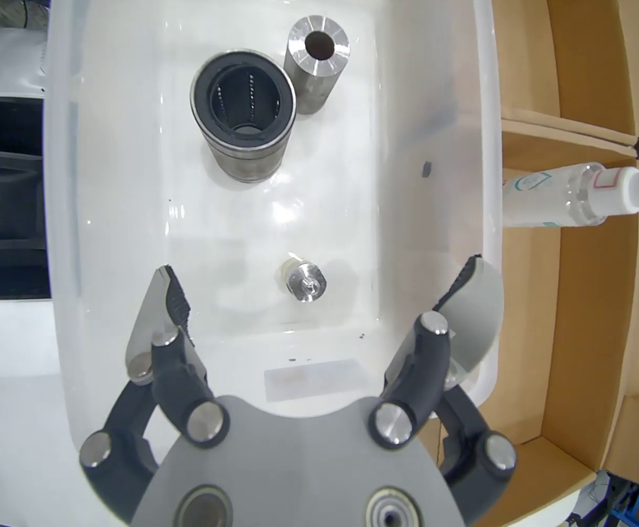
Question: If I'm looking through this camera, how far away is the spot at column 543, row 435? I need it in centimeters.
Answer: 28.8 cm

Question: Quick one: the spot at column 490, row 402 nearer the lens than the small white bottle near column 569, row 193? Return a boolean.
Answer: False

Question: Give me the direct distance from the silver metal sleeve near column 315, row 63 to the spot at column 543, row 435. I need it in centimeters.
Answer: 45.1 cm

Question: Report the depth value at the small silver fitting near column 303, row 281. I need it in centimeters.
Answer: 15.9 cm

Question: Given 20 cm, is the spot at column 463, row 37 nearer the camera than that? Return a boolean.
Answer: True

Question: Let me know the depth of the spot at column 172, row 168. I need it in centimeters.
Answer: 17.1 cm

